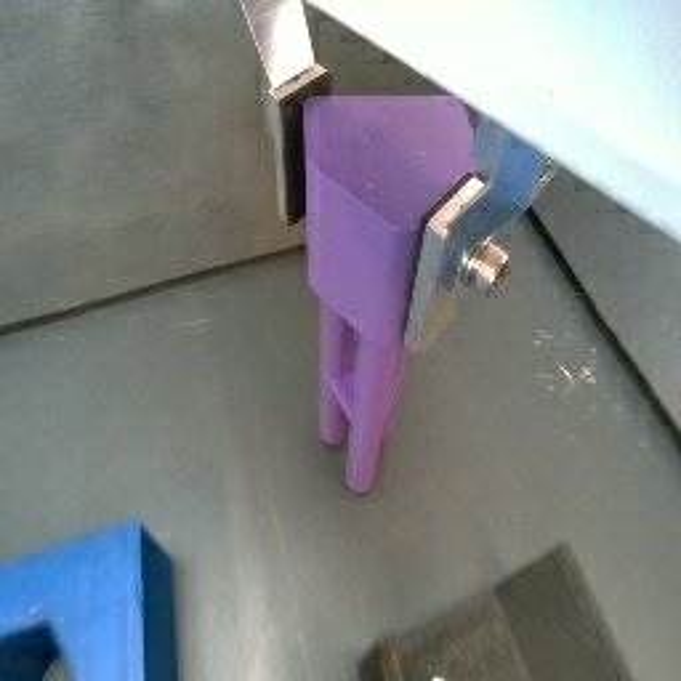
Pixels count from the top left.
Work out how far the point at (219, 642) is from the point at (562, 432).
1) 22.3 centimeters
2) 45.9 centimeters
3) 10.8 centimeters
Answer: 1) 22.3 centimeters
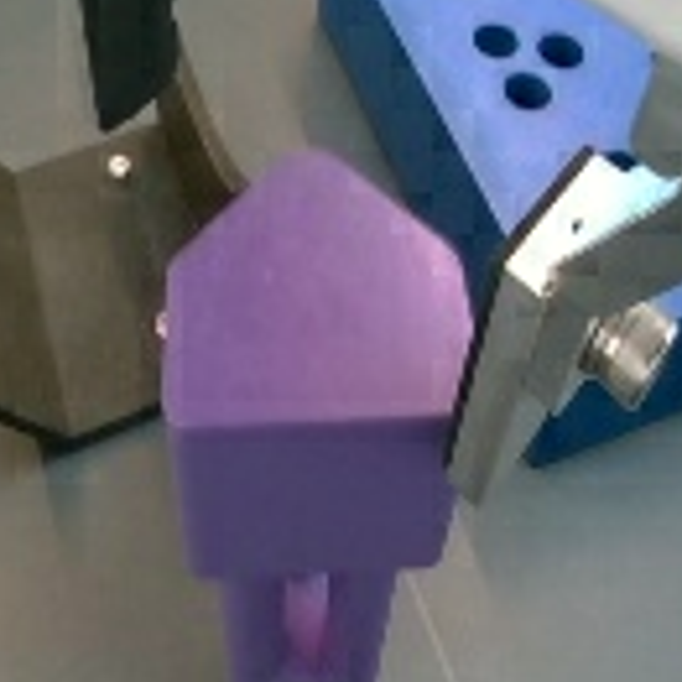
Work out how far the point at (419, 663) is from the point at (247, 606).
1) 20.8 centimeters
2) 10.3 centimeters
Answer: 2) 10.3 centimeters
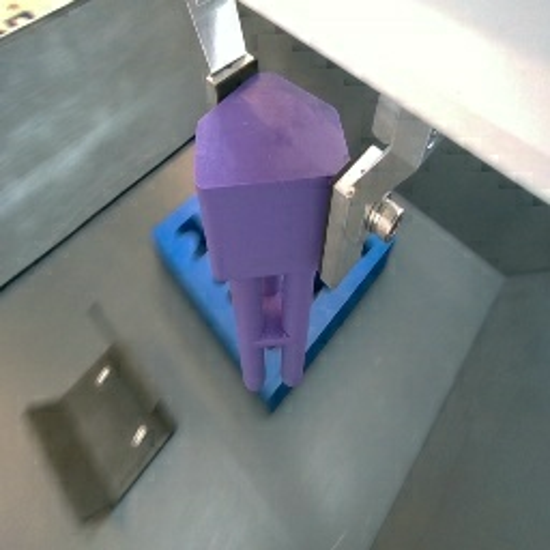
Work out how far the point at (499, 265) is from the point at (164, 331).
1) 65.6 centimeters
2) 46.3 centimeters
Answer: 2) 46.3 centimeters
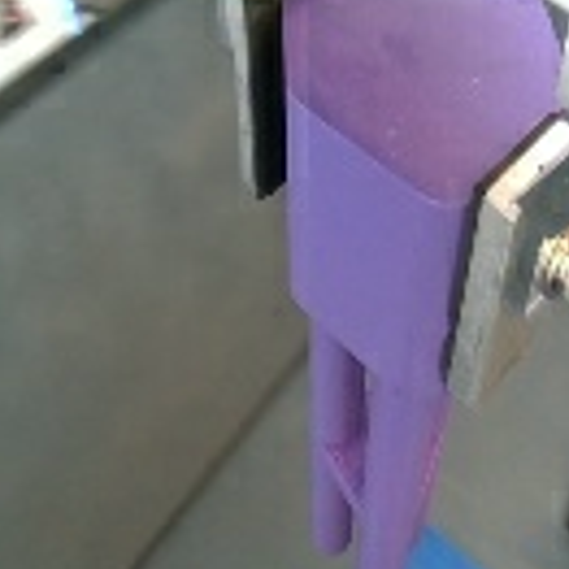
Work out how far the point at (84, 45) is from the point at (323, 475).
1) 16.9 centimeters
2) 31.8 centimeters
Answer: 2) 31.8 centimeters
